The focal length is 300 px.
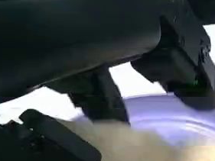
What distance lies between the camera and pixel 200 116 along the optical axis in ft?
0.853

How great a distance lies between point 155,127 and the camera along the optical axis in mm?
262

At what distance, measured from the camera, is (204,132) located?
0.248 meters

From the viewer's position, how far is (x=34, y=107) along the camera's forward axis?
321 millimetres

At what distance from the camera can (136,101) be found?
0.269m
